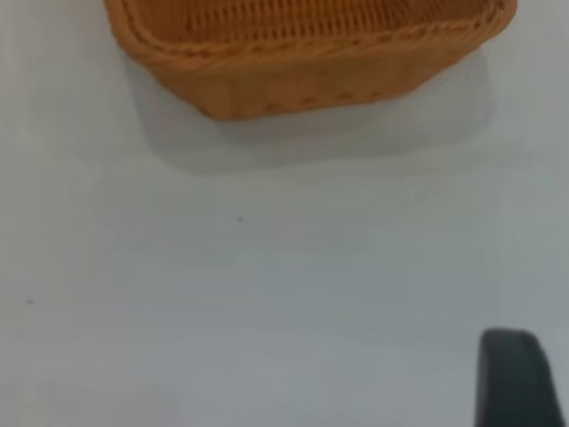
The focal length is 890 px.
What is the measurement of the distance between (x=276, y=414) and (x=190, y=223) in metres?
0.111

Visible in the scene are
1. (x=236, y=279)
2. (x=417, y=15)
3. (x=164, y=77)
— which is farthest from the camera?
(x=417, y=15)

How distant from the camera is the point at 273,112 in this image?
0.495 metres

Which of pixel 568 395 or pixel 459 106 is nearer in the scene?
pixel 568 395

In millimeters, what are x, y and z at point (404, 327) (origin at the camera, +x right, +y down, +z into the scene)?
(60, 58, 452)

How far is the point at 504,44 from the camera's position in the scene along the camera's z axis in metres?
0.541

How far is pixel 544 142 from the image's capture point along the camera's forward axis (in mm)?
508

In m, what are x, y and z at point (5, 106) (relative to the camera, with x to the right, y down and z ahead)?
(-0.153, -0.059, 0.507)

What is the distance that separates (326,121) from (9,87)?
0.178 m

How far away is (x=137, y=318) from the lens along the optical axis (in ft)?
1.480

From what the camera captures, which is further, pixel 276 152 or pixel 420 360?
pixel 276 152

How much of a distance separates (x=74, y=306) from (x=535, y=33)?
317mm

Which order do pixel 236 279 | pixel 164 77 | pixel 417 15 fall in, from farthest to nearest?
pixel 417 15 → pixel 236 279 → pixel 164 77

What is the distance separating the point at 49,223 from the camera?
18.68 inches

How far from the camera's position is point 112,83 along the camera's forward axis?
51.9cm

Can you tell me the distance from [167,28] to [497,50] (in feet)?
0.664

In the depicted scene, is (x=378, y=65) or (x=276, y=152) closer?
(x=378, y=65)

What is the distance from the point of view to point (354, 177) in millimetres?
493

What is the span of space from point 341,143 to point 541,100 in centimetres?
12.5

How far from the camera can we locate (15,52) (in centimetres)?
52.4

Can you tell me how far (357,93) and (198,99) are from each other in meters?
0.088

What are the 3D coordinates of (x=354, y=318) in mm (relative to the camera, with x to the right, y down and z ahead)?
(35, 53, 453)

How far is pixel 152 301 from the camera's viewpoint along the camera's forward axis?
0.455 meters
